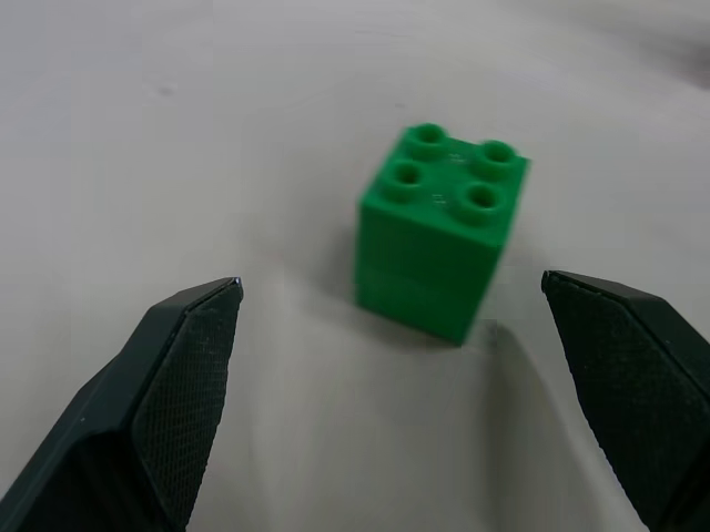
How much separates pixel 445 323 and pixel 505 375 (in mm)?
19

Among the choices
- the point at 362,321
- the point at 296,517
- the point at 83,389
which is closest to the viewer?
the point at 83,389

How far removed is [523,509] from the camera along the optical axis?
0.284 feet

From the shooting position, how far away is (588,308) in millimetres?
83

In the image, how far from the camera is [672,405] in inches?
2.37

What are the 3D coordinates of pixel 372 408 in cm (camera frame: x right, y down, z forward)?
(0.4, 3.2, 10.0)

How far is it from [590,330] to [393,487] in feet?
0.16

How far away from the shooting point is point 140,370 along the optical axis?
6.1cm

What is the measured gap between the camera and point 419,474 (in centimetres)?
9.0

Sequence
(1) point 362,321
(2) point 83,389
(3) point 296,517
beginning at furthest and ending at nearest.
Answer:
1. (1) point 362,321
2. (3) point 296,517
3. (2) point 83,389

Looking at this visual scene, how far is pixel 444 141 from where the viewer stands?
98 millimetres

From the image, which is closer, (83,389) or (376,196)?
(83,389)

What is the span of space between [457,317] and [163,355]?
2.54 inches

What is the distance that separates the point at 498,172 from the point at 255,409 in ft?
0.24

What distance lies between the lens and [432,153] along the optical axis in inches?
3.81

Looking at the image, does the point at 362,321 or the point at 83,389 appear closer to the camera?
the point at 83,389

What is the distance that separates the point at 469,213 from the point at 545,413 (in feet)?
0.16

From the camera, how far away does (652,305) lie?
0.07 metres

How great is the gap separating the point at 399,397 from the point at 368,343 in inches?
0.63

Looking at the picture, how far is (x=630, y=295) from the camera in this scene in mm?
76

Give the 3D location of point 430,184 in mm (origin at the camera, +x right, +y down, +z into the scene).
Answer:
(16, -18, 94)

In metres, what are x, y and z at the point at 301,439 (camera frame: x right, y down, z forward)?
(-0.012, 0.037, 0.095)
